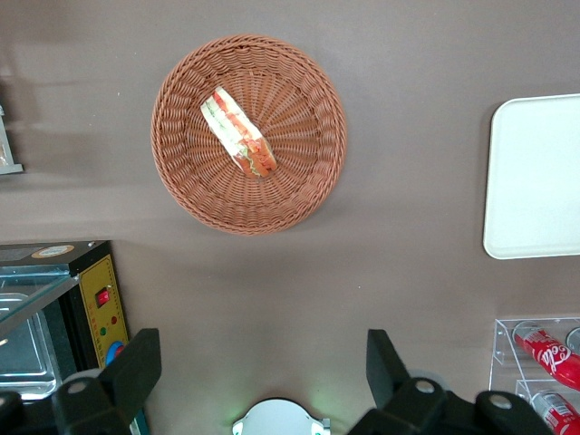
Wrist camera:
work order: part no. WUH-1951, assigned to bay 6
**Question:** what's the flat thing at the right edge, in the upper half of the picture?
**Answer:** a white rectangular tray

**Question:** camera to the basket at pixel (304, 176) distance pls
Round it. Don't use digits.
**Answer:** fifty-eight centimetres

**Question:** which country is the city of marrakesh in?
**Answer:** marrakesh is in morocco.

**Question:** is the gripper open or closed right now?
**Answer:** it's open, with the two black fingers well apart.

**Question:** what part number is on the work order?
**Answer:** WUH-1951

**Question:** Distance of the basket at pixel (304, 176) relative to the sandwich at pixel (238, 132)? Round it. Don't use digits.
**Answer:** fifteen centimetres

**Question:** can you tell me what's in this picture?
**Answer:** a robot gripper's view of a grey surface with a wrapped sandwich in a round wicker basket, a white tray, red bottles in a clear container and a black and yellow machine.

